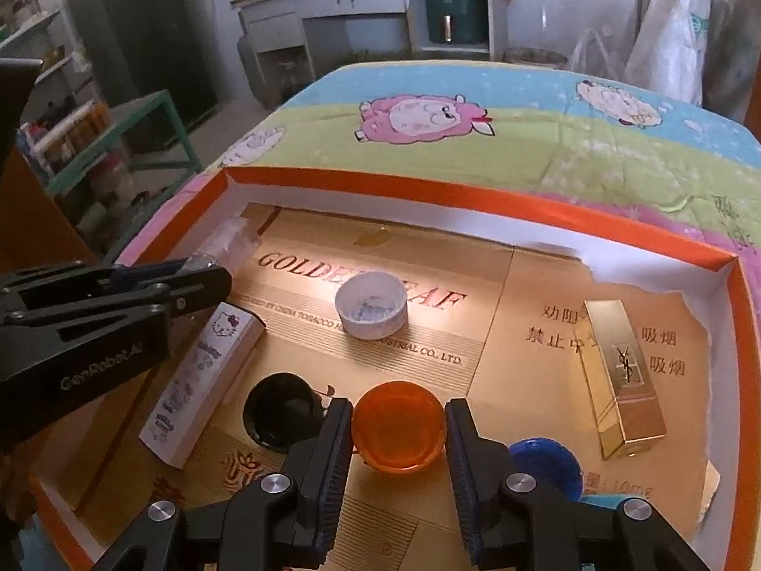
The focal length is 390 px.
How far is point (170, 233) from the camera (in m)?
0.197
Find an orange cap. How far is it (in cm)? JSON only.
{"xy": [400, 427], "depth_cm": 11.6}
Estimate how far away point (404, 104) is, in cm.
31.9
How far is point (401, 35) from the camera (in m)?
1.457
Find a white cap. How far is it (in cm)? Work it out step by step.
Pixel: (372, 300)
Edge pixels: (335, 305), (406, 305)
Size in the image = 406 − 335 = 71 px
Actual size ≈ 3.0 cm
Distance = focal length × actual size ÷ size in the image = 390 × 3.0 ÷ 71 = 16.5 cm
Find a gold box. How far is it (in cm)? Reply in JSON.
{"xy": [622, 390], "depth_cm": 11.3}
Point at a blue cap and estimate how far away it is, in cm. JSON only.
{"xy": [542, 458], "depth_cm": 11.0}
